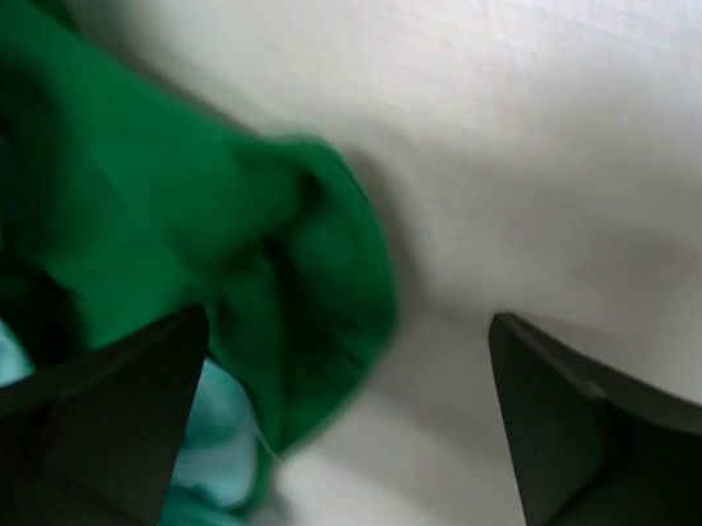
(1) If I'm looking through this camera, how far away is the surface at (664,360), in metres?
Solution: 0.135 metres
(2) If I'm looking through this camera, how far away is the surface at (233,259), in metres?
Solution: 0.159 metres
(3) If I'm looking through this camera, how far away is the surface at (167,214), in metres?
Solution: 0.157 metres
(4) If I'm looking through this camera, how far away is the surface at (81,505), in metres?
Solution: 0.087 metres
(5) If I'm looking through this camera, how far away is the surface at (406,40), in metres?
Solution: 0.137 metres
